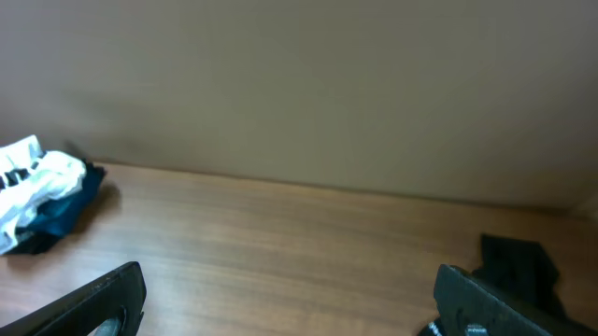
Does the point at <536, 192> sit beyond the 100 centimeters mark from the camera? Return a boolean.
False
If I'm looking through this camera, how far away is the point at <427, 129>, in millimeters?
Roughly 537 millimeters.
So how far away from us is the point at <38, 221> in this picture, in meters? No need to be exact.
It's 0.61 meters away.
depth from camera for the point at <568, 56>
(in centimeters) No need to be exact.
39 centimeters.
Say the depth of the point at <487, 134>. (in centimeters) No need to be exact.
52 centimeters, roughly.
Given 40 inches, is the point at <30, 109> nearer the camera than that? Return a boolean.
True
